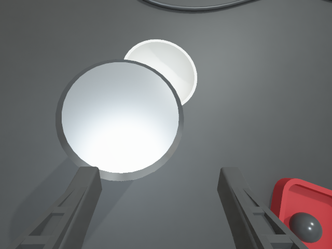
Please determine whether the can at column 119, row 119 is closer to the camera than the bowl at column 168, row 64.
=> yes
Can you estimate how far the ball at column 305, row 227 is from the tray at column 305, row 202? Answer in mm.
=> The distance is about 44 mm.
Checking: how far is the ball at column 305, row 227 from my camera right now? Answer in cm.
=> Depth: 20.7 cm.
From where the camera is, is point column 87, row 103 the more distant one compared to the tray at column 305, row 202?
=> no
